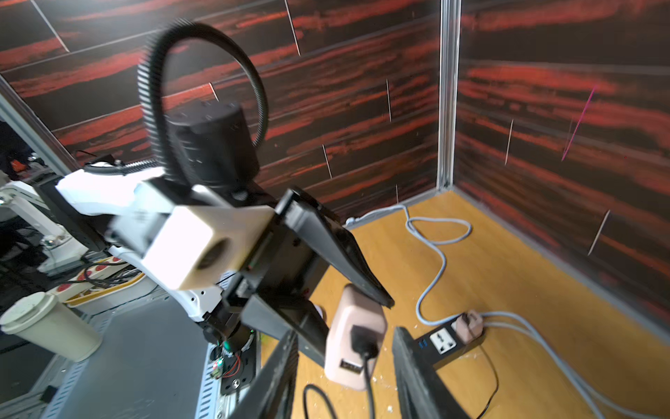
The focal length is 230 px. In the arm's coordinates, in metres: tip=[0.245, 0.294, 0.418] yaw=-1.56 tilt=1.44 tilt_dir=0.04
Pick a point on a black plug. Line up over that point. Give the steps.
Black plug: pixel (363, 343)
Going straight down, the gripper lands at: (359, 390)
Error right in the image ≈ 0.005 m
Error up in the image ≈ 0.014 m
Image right, in the arm's axes = (cos(yaw), sin(yaw)) = (cos(-1.56), sin(-1.56)) = (0.011, -1.000)
Image up, in the arm's axes = (-sin(yaw), cos(yaw)) = (1.000, 0.011)
Move = error right × image right + error up × image up = 0.005 × (0.011, -1.000) + 0.014 × (1.000, 0.011) = (0.014, -0.005) m
Target = tip + move = (0.245, 0.294) + (0.014, -0.005) = (0.259, 0.289) m
Length of the move = √(0.014² + (-0.005)²) = 0.015 m
Lined up already (within 0.02 m)? 0.015 < 0.02, so yes
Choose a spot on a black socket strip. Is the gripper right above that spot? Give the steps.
Black socket strip: pixel (449, 341)
Going straight down, the gripper lands at: (359, 390)
Error right in the image ≈ 0.126 m
Error up in the image ≈ 0.182 m
Image right, in the arm's axes = (cos(yaw), sin(yaw)) = (cos(-1.56), sin(-1.56)) = (0.011, -1.000)
Image up, in the arm's axes = (-sin(yaw), cos(yaw)) = (1.000, 0.011)
Move = error right × image right + error up × image up = 0.126 × (0.011, -1.000) + 0.182 × (1.000, 0.011) = (0.183, -0.124) m
Target = tip + move = (0.245, 0.294) + (0.183, -0.124) = (0.428, 0.170) m
Length of the move = √(0.183² + (-0.124)²) = 0.221 m
Lined up (within 0.02 m)? 0.221 ≥ 0.02, so no
